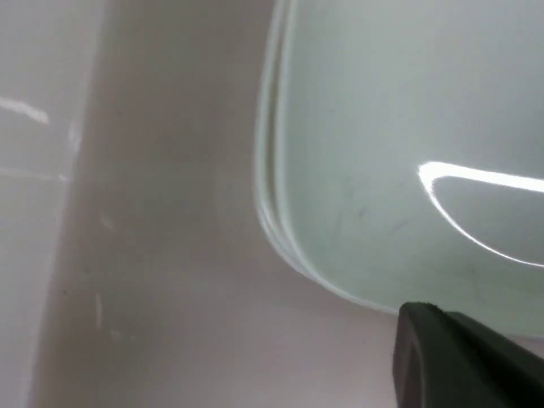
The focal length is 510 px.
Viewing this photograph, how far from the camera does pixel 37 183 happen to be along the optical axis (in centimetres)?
15.9

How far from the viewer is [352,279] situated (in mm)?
177

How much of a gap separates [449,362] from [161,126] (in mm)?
118

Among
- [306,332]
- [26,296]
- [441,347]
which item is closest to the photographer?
[441,347]

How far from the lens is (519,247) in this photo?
187 mm

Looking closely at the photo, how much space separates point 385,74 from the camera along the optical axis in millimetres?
173

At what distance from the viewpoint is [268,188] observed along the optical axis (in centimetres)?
17.2

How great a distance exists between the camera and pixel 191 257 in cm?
17.5

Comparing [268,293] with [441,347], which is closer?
[441,347]

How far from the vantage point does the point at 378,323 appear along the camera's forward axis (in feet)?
0.638

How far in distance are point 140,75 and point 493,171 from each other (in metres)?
0.126

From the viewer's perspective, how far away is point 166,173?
172 millimetres

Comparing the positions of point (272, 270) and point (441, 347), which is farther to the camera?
point (272, 270)

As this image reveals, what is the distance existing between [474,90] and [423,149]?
0.089 ft

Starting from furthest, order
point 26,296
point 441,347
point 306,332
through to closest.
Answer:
point 306,332
point 26,296
point 441,347

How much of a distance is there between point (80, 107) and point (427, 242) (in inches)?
4.93

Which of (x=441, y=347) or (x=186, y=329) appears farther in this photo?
(x=186, y=329)

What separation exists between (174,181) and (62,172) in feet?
0.118

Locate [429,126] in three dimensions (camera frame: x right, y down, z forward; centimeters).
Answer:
(5.3, -2.6, 17.7)

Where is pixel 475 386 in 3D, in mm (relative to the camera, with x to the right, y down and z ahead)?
(34, 31, 87)

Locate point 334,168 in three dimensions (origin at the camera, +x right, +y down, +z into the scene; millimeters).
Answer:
(21, -12, 172)

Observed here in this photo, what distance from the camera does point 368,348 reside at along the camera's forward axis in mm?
194

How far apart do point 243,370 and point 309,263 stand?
0.046 metres
